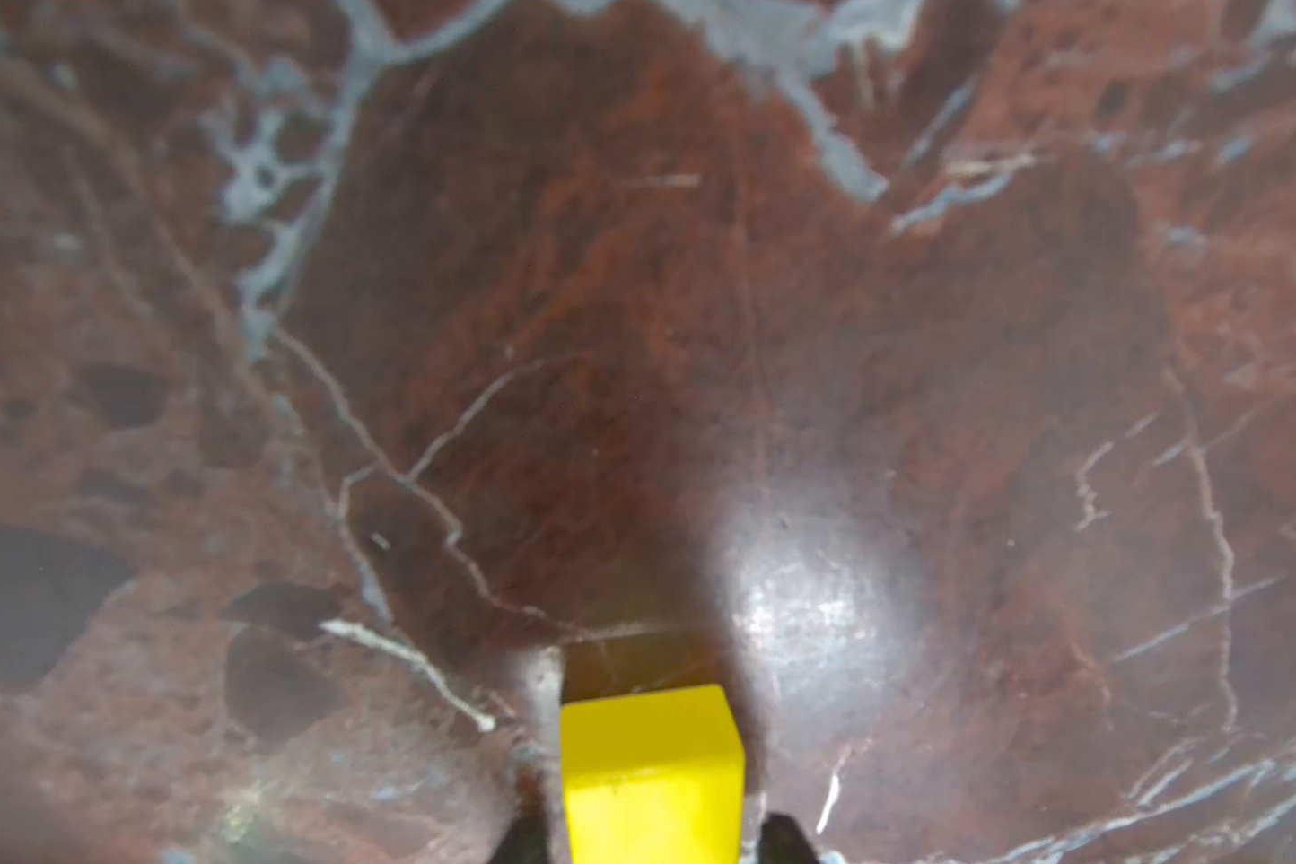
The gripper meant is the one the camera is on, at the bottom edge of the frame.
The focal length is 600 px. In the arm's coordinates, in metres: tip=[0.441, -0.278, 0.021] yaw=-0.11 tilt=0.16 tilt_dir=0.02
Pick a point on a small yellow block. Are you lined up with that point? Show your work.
Small yellow block: pixel (653, 764)
Spot straight below the gripper: (653, 847)
Offset right in the image ≈ -0.001 m
Offset up in the image ≈ 0.023 m
Image right, in the arm's axes = (cos(yaw), sin(yaw)) = (cos(-0.11), sin(-0.11)) = (0.994, -0.110)
Image up, in the arm's axes = (-sin(yaw), cos(yaw)) = (0.110, 0.994)
Move = offset right * image right + offset up * image up = -0.001 * (0.994, -0.110) + 0.023 * (0.110, 0.994) = (0.002, 0.023) m
Target = tip + move = (0.441, -0.278) + (0.002, 0.023) = (0.443, -0.255) m
Length of the move = sqrt(0.002^2 + 0.023^2) = 0.023 m
Lined up (within 0.02 m)? 0.023 >= 0.02, so no
